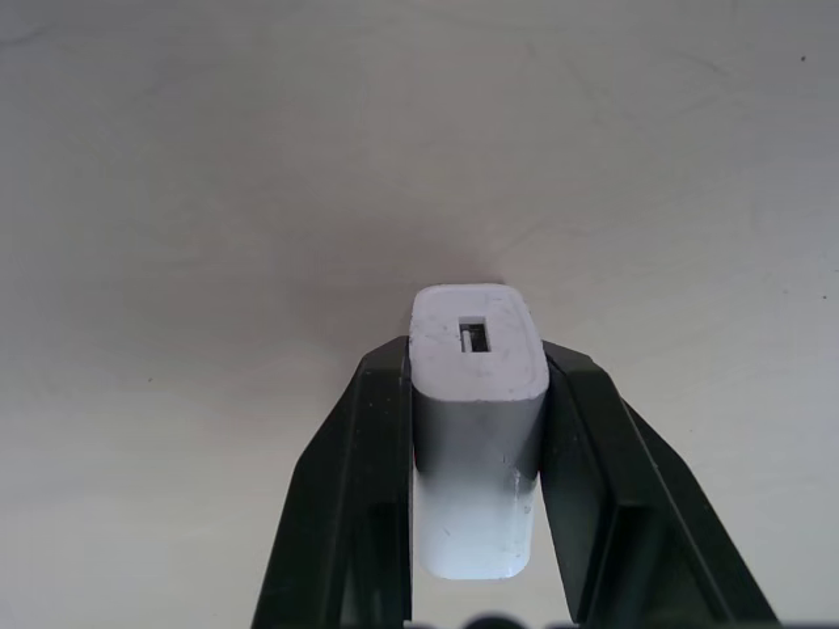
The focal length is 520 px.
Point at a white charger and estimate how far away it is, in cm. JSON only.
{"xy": [476, 439], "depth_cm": 8.0}
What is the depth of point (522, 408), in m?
0.077
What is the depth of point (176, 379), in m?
0.118
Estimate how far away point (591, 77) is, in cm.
8.3
